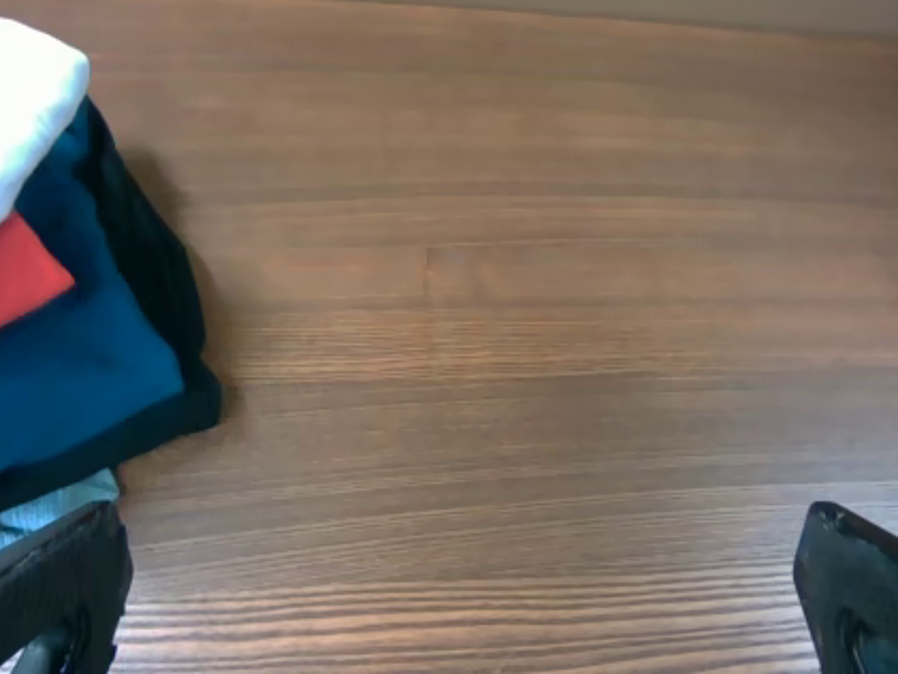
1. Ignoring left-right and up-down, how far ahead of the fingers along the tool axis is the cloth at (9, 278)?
around 0.182 meters
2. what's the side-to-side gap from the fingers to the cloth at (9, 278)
0.186 meters left
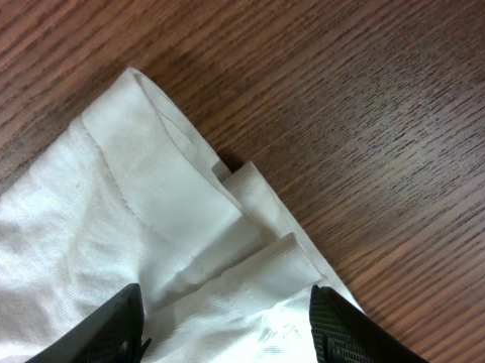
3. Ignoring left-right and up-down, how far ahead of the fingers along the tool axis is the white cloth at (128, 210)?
around 0.020 meters
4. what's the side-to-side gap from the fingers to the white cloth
0.034 meters left
